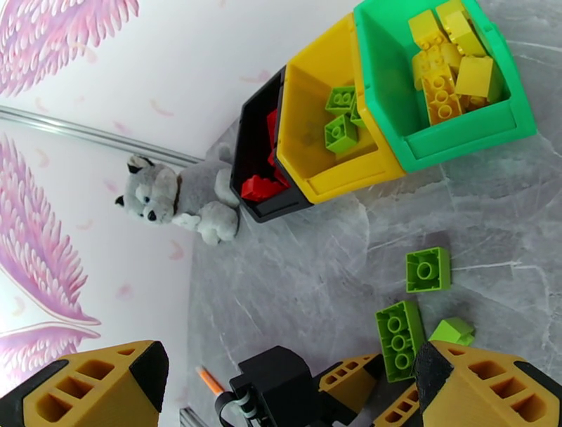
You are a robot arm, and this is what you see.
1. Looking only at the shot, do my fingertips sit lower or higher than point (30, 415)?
higher
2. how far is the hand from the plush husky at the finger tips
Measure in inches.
17.5 inches
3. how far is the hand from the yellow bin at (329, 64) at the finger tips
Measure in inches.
13.3 inches
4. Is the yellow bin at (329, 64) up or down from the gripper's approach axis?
up
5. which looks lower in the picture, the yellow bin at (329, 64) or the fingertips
the fingertips
